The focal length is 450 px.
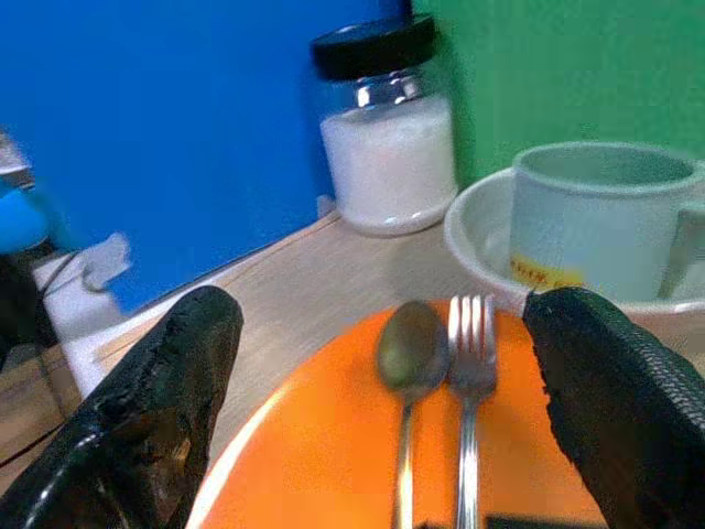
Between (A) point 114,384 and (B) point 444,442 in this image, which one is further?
(B) point 444,442

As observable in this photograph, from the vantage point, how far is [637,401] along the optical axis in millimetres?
65

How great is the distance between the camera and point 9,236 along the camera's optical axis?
47.4cm

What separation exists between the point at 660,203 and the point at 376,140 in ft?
0.662

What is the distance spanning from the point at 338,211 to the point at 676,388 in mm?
388

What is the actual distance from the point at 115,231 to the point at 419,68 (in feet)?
0.863

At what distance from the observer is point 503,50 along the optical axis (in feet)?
1.044

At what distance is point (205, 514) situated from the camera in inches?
7.45

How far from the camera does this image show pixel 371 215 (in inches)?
14.94

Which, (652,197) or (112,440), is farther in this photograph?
(652,197)

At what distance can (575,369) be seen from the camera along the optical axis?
0.080 m

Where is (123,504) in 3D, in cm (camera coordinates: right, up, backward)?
(-3.1, -3.4, -6.1)

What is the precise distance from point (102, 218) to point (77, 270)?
0.588ft

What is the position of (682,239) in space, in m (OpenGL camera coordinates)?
(0.152, 0.010, -0.204)

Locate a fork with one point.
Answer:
(473, 336)

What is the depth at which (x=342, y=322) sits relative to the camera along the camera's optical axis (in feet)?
0.990

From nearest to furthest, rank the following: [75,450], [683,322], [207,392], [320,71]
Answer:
[75,450]
[207,392]
[683,322]
[320,71]

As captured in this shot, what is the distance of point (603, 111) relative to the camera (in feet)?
0.937

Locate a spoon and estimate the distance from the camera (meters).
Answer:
(410,343), 0.236 meters
